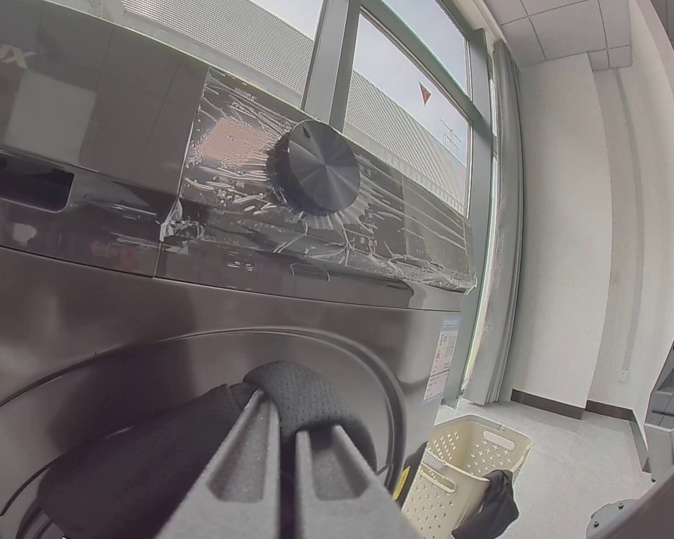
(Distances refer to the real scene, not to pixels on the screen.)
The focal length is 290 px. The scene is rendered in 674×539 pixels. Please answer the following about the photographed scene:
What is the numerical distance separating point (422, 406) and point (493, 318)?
2.002 meters

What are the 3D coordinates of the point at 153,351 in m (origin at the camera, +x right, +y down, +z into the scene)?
(-0.092, 0.045, 0.131)

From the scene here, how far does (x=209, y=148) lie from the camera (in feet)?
0.418

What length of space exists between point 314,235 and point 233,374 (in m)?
0.101

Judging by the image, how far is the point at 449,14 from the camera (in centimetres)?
172.2

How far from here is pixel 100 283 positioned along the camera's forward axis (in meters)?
0.103

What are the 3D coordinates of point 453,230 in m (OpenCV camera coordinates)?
(0.137, -0.043, 0.338)

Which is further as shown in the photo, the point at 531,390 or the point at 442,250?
the point at 531,390

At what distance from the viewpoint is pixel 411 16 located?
1368mm

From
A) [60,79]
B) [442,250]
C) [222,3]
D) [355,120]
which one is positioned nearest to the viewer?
[60,79]

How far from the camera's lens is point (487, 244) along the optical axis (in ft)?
6.753

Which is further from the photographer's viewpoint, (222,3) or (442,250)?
(222,3)

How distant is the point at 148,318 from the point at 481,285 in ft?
7.406

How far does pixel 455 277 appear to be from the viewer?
32.8cm

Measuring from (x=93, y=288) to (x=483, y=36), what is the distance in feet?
10.121

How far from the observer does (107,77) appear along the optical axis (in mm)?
88

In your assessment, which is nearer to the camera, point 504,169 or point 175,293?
point 175,293

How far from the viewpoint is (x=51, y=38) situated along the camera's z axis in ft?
0.216

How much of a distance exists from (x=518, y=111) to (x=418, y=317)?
9.207 feet

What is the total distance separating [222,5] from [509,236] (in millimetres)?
2211

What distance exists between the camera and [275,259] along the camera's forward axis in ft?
0.546

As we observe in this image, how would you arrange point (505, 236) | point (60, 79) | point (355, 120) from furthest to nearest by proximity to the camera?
point (505, 236)
point (355, 120)
point (60, 79)

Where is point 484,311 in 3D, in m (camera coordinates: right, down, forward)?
(1.078, 0.318, 2.092)
